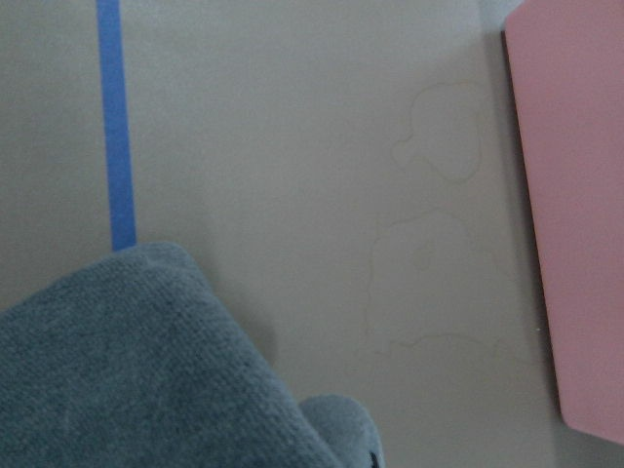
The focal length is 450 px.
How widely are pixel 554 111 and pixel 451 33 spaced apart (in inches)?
3.47

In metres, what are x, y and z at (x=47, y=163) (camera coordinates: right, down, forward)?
(-0.112, -0.029, 0.189)

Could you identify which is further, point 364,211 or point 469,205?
point 469,205

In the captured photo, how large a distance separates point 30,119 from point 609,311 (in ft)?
1.035

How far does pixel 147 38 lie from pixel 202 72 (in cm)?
2.9

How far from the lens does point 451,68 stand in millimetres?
310

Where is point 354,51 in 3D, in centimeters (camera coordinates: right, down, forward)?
(2.5, -11.1, 27.5)

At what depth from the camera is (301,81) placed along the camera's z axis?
0.254 metres

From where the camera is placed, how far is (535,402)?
0.292 meters

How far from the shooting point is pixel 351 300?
0.805 feet

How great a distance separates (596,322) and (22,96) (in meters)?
0.323

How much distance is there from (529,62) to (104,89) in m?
0.279

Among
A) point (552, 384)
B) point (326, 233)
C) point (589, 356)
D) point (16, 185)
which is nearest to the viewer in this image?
point (16, 185)

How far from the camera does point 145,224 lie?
203 mm

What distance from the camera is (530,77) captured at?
318 mm

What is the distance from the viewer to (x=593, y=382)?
272 mm

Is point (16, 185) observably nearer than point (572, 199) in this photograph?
Yes

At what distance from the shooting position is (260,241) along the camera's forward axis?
0.227 meters

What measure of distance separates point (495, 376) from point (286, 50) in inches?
9.19

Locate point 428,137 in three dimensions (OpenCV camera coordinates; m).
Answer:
(0.074, -0.061, 0.290)

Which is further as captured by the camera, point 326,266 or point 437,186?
point 437,186

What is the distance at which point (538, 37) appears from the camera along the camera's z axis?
31.3cm

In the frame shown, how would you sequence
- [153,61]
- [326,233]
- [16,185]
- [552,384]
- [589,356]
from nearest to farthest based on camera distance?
[16,185]
[153,61]
[326,233]
[589,356]
[552,384]
